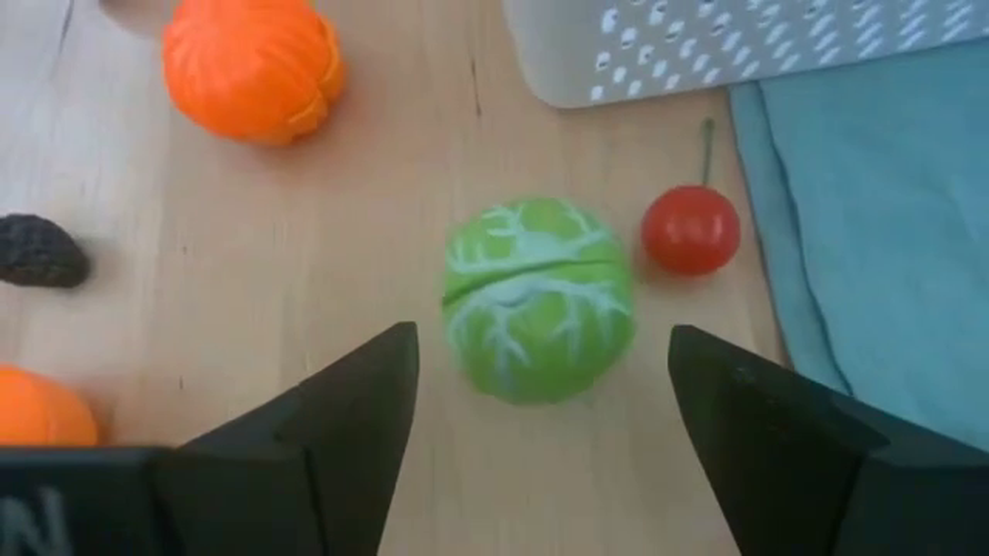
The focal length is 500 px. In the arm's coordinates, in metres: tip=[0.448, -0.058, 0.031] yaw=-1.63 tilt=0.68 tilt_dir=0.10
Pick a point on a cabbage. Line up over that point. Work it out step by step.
Cabbage: at (538, 297)
Going straight down, the gripper lands at: (542, 358)
Offset right in the image ≈ -0.001 m
Offset up in the image ≈ 0.012 m
Image right, in the arm's axes = (cos(yaw), sin(yaw)) = (cos(-1.63), sin(-1.63)) = (-0.059, -0.998)
Image up, in the arm's axes = (-sin(yaw), cos(yaw)) = (0.998, -0.059)
Move = offset right × image right + offset up × image up = -0.001 × (-0.059, -0.998) + 0.012 × (0.998, -0.059) = (0.012, 0.000) m
Target = tip + move = (0.448, -0.058) + (0.012, 0.000) = (0.460, -0.058) m
Distance to move = √(0.012² + 0.000²) = 0.012 m
Lined up to begin with (within 0.02 m)? 0.012 < 0.02, so yes
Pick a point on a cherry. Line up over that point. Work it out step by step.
Cherry: at (691, 232)
Going straight down, the gripper lands at: (542, 358)
Offset right in the image ≈ 0.040 m
Offset up in the image ≈ 0.035 m
Image right, in the arm's axes = (cos(yaw), sin(yaw)) = (cos(-1.63), sin(-1.63)) = (-0.059, -0.998)
Image up, in the arm's axes = (-sin(yaw), cos(yaw)) = (0.998, -0.059)
Move = offset right × image right + offset up × image up = 0.040 × (-0.059, -0.998) + 0.035 × (0.998, -0.059) = (0.033, -0.042) m
Target = tip + move = (0.448, -0.058) + (0.033, -0.042) = (0.481, -0.100) m
Distance to move = √(0.033² + (-0.042)²) = 0.053 m
Lined up to begin with (within 0.02 m)? 0.053 ≥ 0.02, so no
